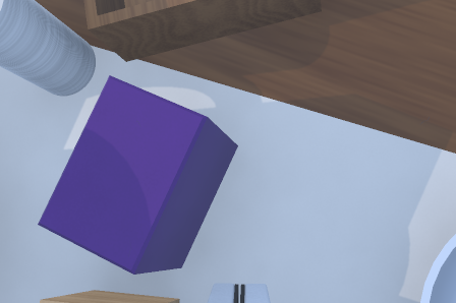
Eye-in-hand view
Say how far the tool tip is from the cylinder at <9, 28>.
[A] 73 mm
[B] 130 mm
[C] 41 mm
B
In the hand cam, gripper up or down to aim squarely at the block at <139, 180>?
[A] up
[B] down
A
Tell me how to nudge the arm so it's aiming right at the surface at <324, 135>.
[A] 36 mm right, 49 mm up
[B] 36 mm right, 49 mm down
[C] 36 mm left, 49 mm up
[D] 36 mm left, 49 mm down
A
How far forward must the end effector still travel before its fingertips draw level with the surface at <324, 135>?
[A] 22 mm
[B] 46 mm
B
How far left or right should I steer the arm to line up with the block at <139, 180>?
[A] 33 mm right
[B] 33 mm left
B
